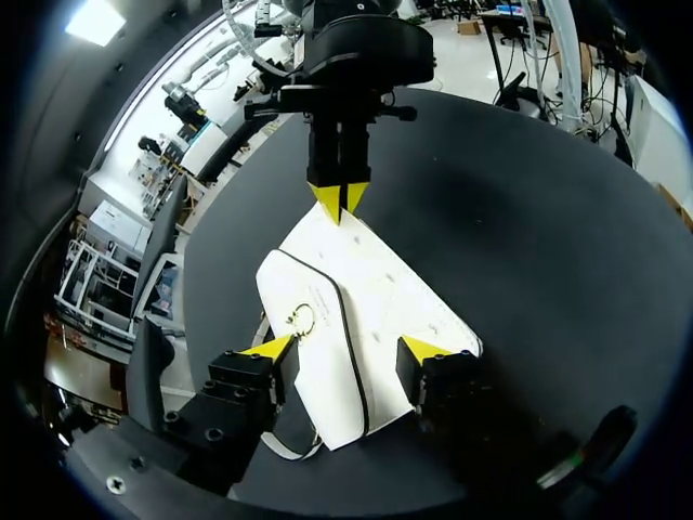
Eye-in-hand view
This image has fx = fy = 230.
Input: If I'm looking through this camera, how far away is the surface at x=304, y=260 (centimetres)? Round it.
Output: It's 20 centimetres away.
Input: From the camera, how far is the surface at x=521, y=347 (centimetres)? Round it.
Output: Estimated at 13 centimetres.
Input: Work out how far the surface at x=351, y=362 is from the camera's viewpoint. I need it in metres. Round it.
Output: 0.14 metres, roughly.
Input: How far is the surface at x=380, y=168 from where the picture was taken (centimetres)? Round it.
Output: Depth: 29 centimetres.
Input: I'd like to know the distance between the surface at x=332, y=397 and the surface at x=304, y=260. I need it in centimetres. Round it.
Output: 12 centimetres or so.
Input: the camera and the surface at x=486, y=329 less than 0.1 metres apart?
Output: no
